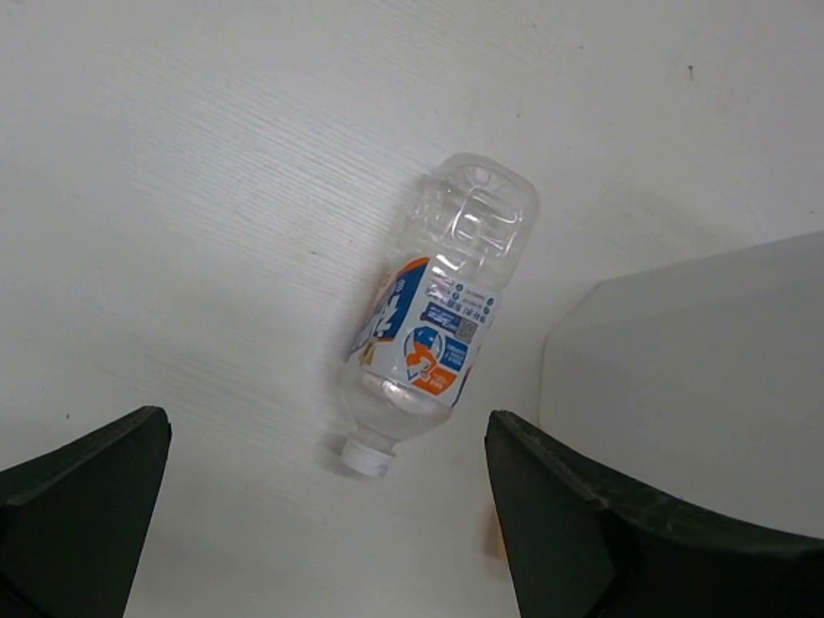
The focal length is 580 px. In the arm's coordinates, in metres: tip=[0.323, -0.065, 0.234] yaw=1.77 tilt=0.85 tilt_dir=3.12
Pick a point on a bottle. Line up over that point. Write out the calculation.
Bottle: at (464, 233)
Spot straight below the gripper: (255, 363)
Gap right in the picture ≈ 0.136 m
Gap up in the picture ≈ 0.084 m
Picture right, in the arm's axes = (cos(yaw), sin(yaw)) = (cos(1.77), sin(1.77)) = (-0.198, 0.980)
Picture up, in the arm's axes = (-sin(yaw), cos(yaw)) = (-0.980, -0.198)
Move = gap right · picture right + gap up · picture up = 0.136 · (-0.198, 0.980) + 0.084 · (-0.980, -0.198) = (-0.109, 0.117) m
New position = tip + move = (0.323, -0.065) + (-0.109, 0.117) = (0.214, 0.052) m
Distance to move = √((-0.109)² + 0.117²) = 0.160 m
Lined up to begin with (within 0.02 m)? 0.160 ≥ 0.02, so no
